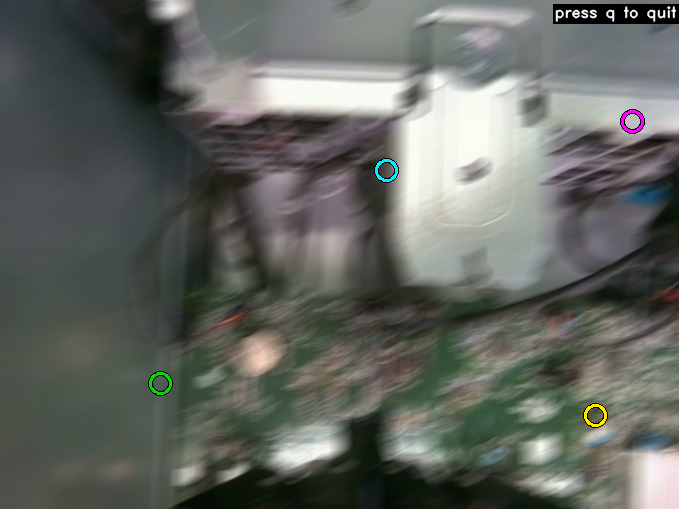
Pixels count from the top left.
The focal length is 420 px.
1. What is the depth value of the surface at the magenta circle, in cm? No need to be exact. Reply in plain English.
That's 14 centimeters.
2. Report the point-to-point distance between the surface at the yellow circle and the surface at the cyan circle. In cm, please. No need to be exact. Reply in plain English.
It's about 17 centimeters.
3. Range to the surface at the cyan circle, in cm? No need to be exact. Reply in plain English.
Close to 15 centimeters.
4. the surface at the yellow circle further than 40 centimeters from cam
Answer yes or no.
no
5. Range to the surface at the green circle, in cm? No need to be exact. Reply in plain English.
It's roughly 20 centimeters from the lens.
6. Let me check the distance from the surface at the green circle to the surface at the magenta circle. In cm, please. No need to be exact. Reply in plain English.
Roughly 22 centimeters in a straight line.
